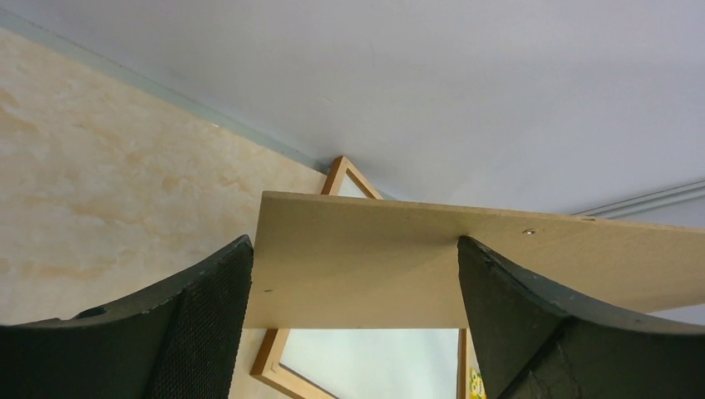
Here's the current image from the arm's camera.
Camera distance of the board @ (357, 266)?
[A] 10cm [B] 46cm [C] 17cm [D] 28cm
C
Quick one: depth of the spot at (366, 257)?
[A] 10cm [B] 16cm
B
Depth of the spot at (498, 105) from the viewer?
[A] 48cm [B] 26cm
A
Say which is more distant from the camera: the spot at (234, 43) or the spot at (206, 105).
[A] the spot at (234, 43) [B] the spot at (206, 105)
B
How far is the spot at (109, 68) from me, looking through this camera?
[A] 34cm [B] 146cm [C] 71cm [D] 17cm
A
